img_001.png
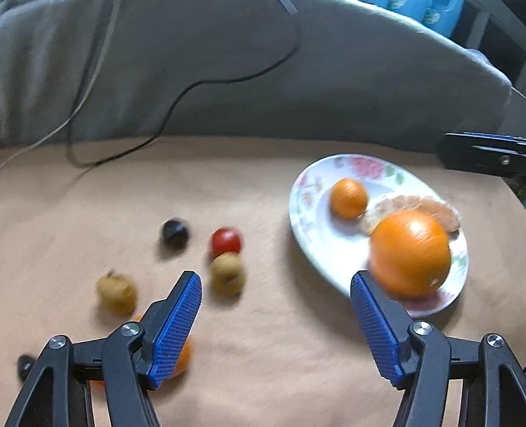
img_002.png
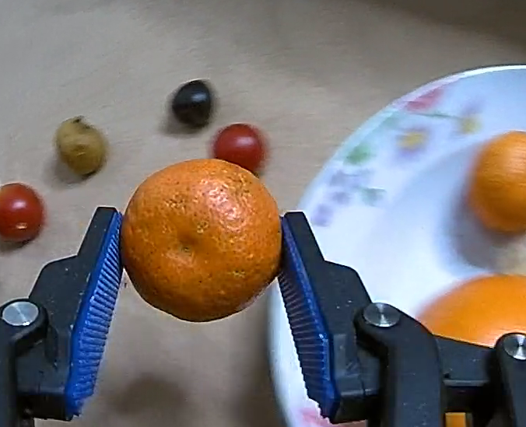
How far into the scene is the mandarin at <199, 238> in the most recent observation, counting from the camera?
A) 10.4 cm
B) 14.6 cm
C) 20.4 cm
A
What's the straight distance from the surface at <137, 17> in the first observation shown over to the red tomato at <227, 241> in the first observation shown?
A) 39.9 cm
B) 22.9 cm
B
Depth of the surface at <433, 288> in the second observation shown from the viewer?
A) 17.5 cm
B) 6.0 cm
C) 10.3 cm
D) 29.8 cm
A
